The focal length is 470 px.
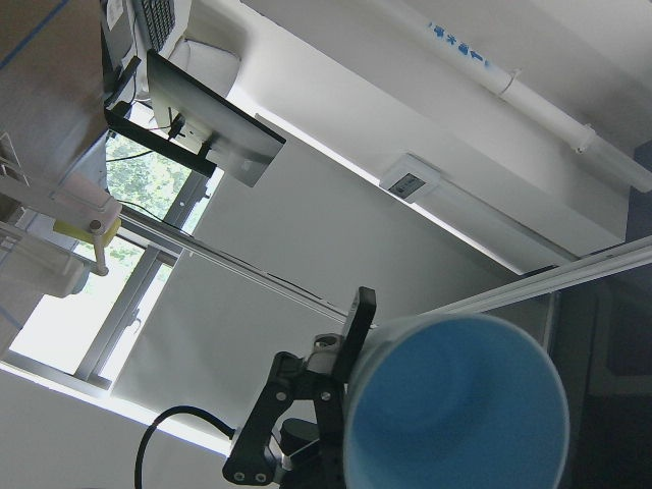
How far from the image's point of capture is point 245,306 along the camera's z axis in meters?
2.54

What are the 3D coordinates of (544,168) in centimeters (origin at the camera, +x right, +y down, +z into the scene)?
(117.5, -42.4, 255.4)

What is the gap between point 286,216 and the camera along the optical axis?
2.77 metres

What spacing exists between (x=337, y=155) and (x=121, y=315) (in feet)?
4.98

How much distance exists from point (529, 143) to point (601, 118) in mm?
628

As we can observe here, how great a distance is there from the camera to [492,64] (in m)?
2.40

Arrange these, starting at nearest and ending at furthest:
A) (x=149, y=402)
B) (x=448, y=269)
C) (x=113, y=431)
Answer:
1. (x=113, y=431)
2. (x=149, y=402)
3. (x=448, y=269)

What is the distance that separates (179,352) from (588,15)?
264.2 cm

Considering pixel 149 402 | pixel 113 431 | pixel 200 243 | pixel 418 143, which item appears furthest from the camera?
pixel 418 143

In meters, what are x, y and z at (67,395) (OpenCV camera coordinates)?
(-1.163, 0.668, 2.123)

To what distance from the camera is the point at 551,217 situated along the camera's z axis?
269.0 cm

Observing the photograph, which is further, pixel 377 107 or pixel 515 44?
pixel 515 44

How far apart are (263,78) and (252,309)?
123.3cm

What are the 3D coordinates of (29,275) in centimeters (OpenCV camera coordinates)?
(-39.7, 3.8, 63.1)

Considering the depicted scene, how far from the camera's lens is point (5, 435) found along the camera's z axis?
2.02 metres

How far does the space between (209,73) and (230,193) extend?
2.100ft

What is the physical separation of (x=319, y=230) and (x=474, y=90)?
1.15m

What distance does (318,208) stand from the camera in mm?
2851

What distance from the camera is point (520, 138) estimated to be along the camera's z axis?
2.54 metres

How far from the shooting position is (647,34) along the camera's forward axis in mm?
2298

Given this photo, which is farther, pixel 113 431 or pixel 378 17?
pixel 378 17

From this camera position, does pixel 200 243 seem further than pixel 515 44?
No

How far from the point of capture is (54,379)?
7.411 feet
